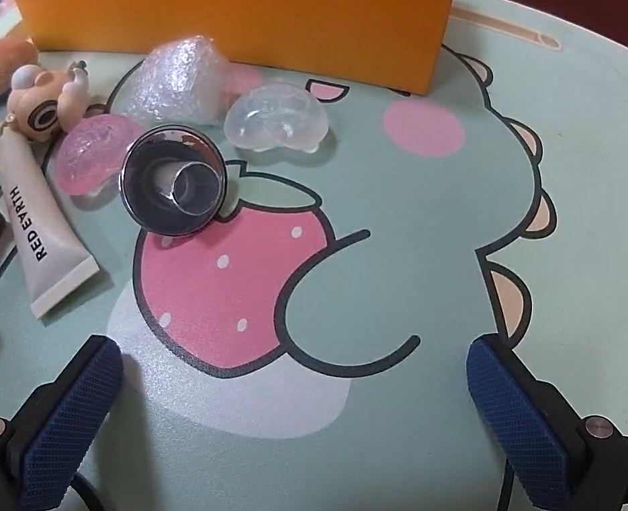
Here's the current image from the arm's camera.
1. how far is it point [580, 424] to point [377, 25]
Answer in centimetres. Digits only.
14.9
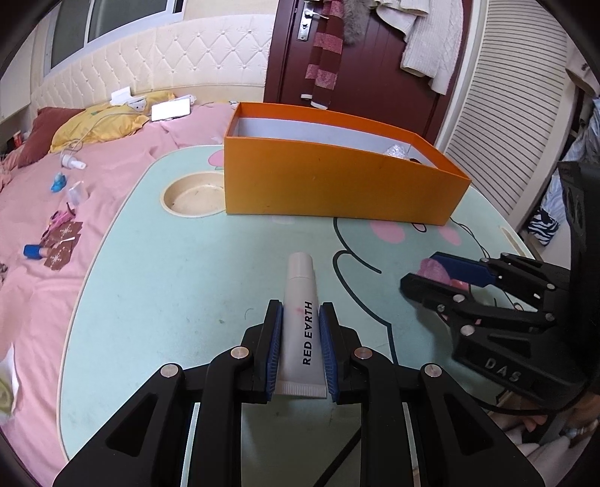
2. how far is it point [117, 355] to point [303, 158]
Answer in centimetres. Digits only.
17.2
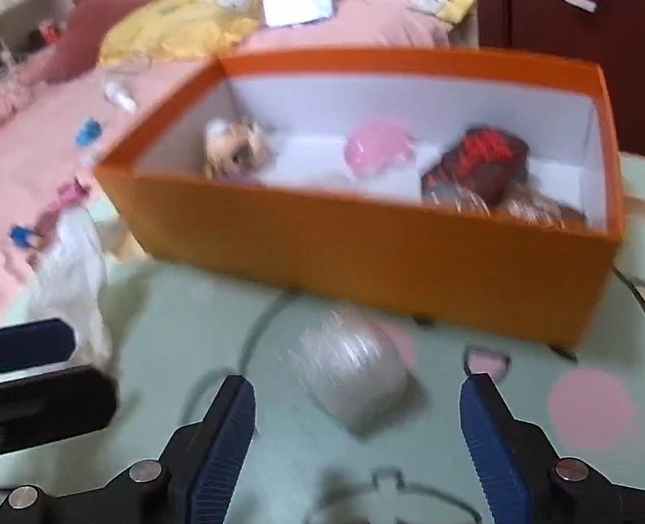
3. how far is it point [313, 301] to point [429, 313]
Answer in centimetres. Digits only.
5.5
